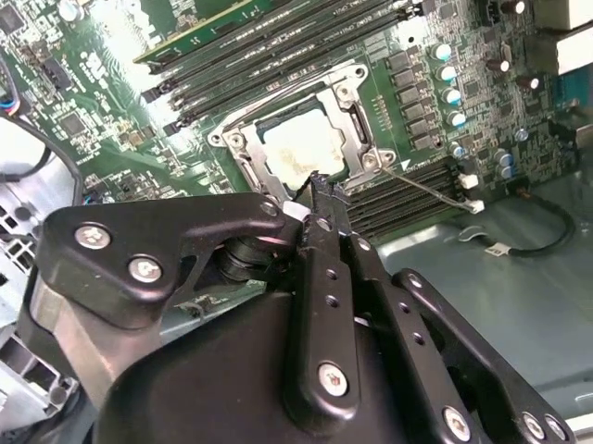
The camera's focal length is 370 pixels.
range the thin locking lever at [422, 186] to the cover at [351, 117]: 7 cm
range the spot at pixel [303, 18] to the spot at pixel [65, 180]: 19 cm
range the spot at pixel [399, 355] to the cpu at [301, 147]: 16 cm
